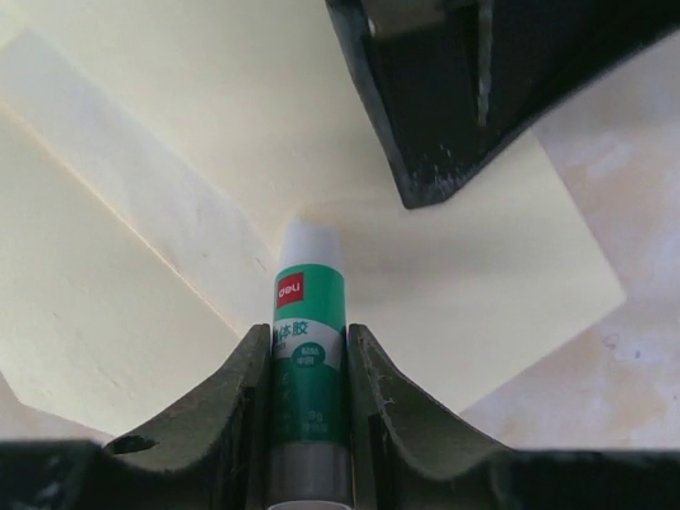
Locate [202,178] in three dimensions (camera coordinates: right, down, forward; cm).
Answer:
(-3.9, -2.2, 15.6)

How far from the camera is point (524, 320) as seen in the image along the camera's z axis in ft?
0.627

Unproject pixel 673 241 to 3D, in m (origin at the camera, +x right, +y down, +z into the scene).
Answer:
(0.113, -0.004, 0.187)

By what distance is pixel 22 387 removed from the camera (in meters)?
0.175

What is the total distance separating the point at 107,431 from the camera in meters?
0.186

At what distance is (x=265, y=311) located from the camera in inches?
6.89

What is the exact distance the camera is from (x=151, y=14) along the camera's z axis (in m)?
0.139

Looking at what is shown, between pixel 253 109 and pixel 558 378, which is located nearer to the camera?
pixel 253 109

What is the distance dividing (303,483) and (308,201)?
8.2 centimetres

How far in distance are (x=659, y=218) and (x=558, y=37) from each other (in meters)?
0.102

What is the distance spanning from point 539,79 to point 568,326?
0.106 metres

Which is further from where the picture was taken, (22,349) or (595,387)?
(595,387)

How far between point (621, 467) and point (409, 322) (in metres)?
0.151

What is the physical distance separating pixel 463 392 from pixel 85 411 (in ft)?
0.433

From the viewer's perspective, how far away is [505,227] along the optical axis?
176 mm

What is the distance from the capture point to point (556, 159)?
0.556ft

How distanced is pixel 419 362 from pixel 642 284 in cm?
8.3

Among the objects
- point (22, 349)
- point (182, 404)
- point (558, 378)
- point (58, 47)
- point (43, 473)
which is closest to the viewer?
point (43, 473)

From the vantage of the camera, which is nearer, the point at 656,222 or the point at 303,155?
the point at 303,155

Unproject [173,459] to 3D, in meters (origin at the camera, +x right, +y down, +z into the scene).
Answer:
(-0.020, 0.024, 0.064)

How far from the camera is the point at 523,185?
0.562 feet

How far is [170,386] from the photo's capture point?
18.1cm

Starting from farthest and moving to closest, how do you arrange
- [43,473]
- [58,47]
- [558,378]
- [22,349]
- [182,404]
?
[558,378]
[22,349]
[58,47]
[182,404]
[43,473]
